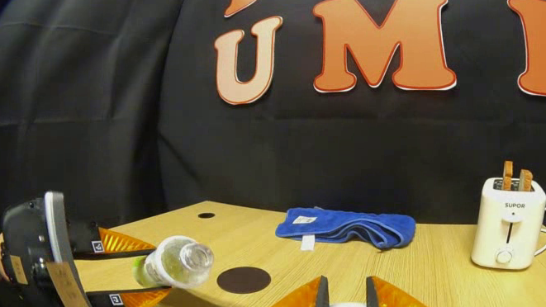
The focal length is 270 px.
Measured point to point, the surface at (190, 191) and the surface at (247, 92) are 501 millimetres apart.
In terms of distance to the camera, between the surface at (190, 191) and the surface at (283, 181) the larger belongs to the surface at (190, 191).
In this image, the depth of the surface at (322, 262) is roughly 431 millimetres.
